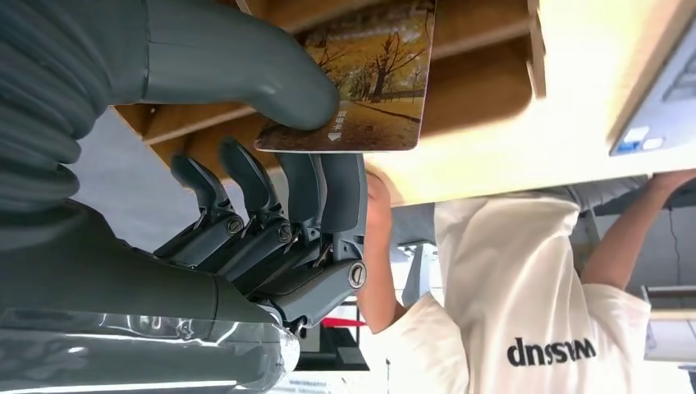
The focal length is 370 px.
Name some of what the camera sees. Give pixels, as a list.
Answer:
- card (361, 90)
- box (484, 50)

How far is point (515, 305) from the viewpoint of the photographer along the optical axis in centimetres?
54.4

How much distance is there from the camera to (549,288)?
551mm

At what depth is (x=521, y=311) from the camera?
0.54 m

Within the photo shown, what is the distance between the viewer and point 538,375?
0.51 meters

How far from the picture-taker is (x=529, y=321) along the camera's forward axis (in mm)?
535
